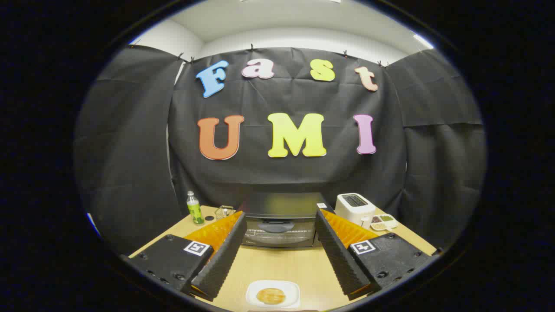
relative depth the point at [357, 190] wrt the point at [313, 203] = 348 mm.
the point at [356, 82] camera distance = 857 mm.
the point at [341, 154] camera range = 814 mm.
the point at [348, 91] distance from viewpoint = 858 mm.
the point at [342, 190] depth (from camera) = 823 mm.
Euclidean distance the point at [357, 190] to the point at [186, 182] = 1148 mm.
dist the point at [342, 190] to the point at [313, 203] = 435 mm.
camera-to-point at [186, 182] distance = 802 mm.
